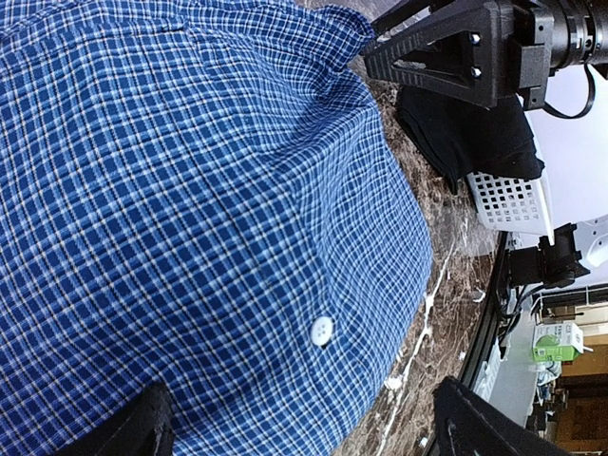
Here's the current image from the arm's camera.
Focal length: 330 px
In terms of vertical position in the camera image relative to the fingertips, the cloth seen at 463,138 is further up.
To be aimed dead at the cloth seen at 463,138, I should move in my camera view up.
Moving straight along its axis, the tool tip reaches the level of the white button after 4.2 cm.
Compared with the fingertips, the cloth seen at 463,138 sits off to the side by 19.8 cm to the right.
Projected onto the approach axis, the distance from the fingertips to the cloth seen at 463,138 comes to 30.2 cm.
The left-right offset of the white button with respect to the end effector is 0.8 cm to the right.
